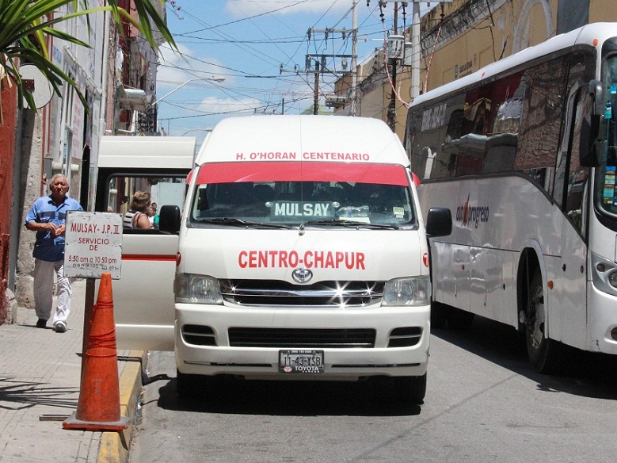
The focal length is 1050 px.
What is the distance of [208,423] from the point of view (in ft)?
27.0

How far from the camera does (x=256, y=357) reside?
8140 millimetres

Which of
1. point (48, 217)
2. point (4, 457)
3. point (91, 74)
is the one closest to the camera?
point (4, 457)

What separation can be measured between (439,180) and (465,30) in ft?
58.9

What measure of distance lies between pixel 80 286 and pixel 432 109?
8046 millimetres

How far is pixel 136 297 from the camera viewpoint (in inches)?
368

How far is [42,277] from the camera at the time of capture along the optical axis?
12922mm

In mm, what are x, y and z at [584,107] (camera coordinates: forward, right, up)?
(9904, 2568, 1157)

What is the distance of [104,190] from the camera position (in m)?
10.5

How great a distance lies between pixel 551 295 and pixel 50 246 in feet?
19.5

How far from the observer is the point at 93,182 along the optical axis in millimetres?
25918

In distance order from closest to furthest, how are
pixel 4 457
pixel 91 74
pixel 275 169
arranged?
pixel 4 457, pixel 275 169, pixel 91 74

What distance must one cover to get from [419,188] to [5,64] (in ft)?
35.4

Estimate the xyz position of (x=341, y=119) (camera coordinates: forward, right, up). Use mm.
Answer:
(10153, 320, 1081)

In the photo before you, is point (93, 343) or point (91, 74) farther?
point (91, 74)

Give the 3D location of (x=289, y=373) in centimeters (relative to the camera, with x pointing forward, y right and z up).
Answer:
(816, -15, -109)

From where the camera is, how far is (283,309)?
8127mm

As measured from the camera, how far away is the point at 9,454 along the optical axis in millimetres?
6324

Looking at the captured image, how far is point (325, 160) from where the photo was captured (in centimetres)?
922

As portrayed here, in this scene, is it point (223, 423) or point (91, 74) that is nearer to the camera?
point (223, 423)

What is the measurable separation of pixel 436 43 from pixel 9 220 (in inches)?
992

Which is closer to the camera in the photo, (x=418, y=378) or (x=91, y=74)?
(x=418, y=378)

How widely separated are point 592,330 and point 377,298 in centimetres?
230
